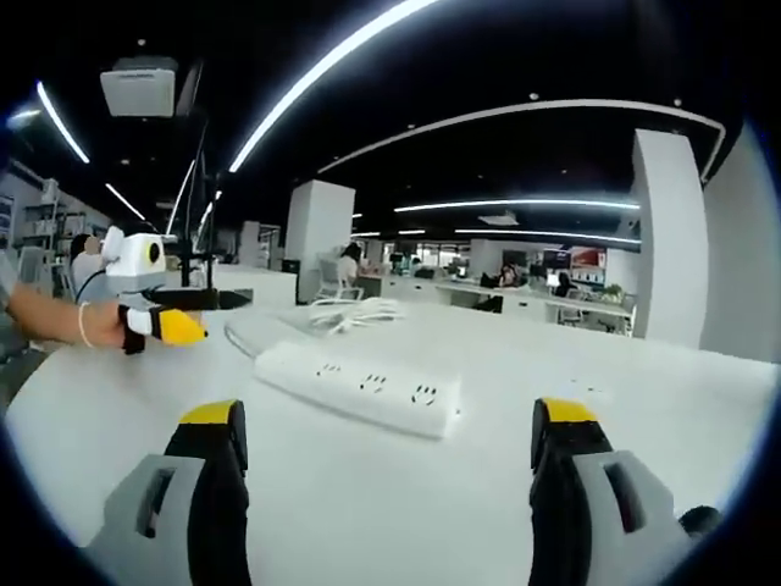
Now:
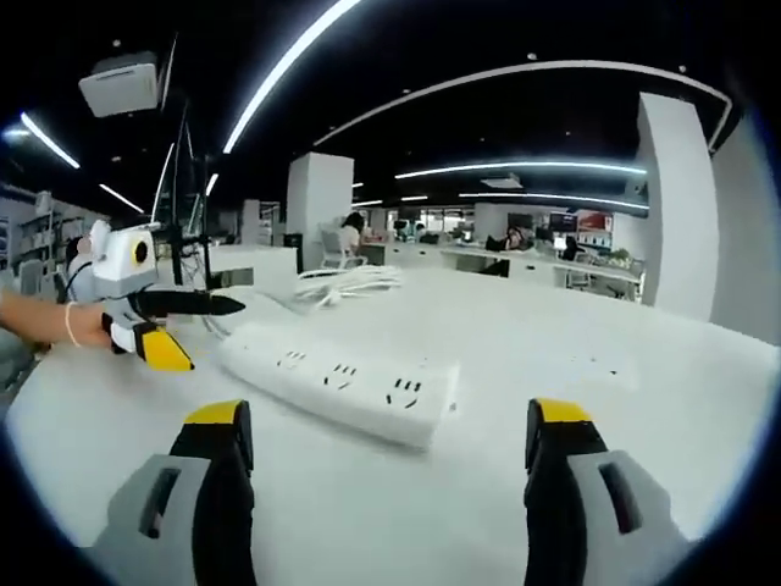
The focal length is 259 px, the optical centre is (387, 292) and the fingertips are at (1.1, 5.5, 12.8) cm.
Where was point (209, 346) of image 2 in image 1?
[238, 360]
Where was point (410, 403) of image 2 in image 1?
[429, 402]
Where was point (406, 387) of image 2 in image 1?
[426, 391]
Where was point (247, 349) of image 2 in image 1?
[282, 364]
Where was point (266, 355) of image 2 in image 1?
[300, 368]
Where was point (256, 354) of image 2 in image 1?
[291, 367]
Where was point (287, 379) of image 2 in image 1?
[320, 385]
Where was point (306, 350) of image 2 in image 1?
[338, 365]
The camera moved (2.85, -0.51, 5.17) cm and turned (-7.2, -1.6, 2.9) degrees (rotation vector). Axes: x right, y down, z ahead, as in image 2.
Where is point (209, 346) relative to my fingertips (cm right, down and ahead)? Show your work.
Same point in image 1: (238, 360)
Lens distortion: too large to triangulate
Depth ≈ 25.1 cm
Right of the camera ≈ -21.4 cm
Down from the camera ≈ 6.4 cm
From the fingertips = (right, down, depth) - fingertips = (-21.4, 6.4, 25.1) - (1.1, 5.5, 12.8) = (-22.5, 0.9, 12.3) cm
Would the fingertips close on that exact spot? no
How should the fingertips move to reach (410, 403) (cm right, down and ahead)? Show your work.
Same point in image 1: (429, 402)
Lens distortion: too large to triangulate
Depth ≈ 14.0 cm
Right of the camera ≈ 1.3 cm
Down from the camera ≈ 6.4 cm
From the fingertips = (right, down, depth) - fingertips = (1.3, 6.4, 14.0) - (1.1, 5.5, 12.8) = (0.2, 0.9, 1.2) cm
Would the fingertips close on that exact spot? maybe
